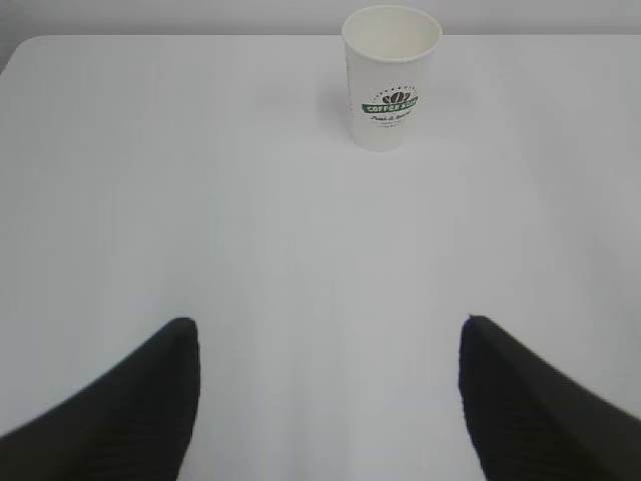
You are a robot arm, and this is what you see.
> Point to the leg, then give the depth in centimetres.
Not in view.
